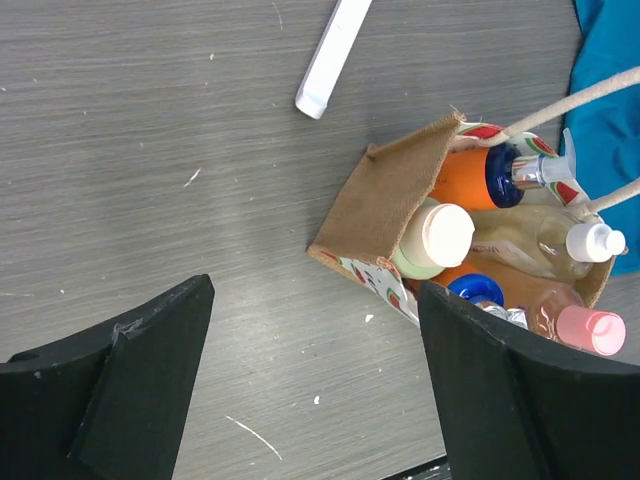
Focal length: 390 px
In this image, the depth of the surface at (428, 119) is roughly 18in.
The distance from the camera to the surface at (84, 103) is 14in.
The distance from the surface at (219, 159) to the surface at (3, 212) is 8in.
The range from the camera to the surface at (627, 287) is 21in.
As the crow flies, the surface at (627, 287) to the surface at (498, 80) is 14in.
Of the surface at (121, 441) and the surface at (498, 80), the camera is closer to the surface at (121, 441).
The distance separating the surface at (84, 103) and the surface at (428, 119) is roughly 14in.
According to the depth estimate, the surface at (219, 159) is 16in from the camera.
